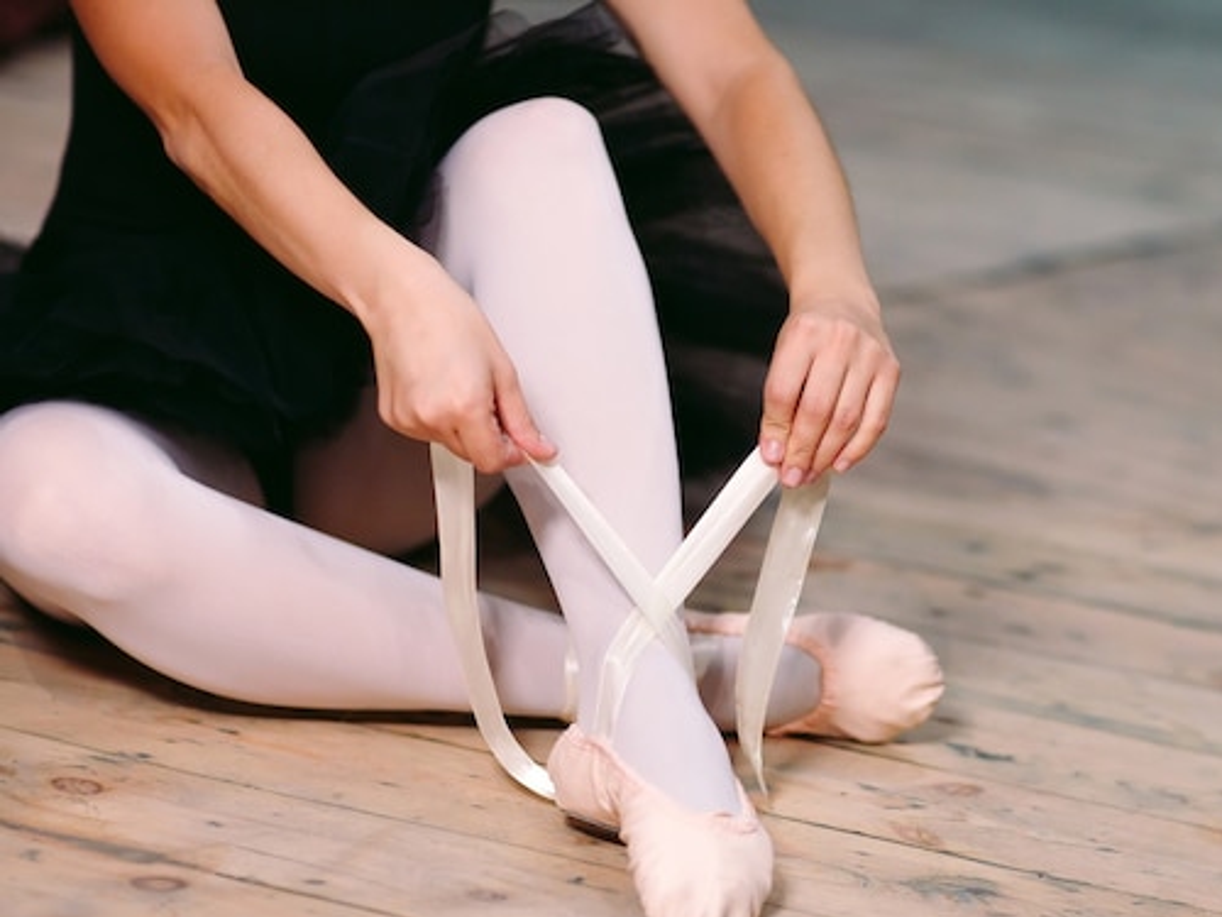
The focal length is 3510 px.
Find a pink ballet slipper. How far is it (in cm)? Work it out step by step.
Location: (854, 673)
Edge pixels: (687, 617), (934, 703)
Span in pixels = sqrt((934 - 687)**2 + (703 - 617)**2) = 262 px
Real span ~ 18.0 cm
Depth = focal length * real span / span in pixels = 3510 * 18.0 / 262 = 241.1 cm
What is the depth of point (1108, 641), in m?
2.730
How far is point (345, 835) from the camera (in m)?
2.213
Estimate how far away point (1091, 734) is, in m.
2.527
